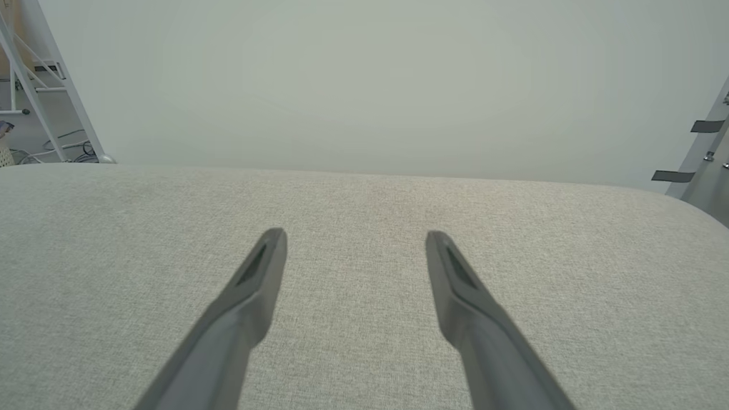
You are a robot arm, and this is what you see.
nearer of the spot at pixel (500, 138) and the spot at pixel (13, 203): The spot at pixel (13, 203)
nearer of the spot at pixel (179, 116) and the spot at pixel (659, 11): The spot at pixel (659, 11)
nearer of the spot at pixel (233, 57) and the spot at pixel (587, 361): The spot at pixel (587, 361)
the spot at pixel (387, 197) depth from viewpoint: 0.410 meters
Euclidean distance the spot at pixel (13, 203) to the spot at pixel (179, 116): 0.355 meters
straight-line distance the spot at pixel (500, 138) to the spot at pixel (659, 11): 0.268 meters
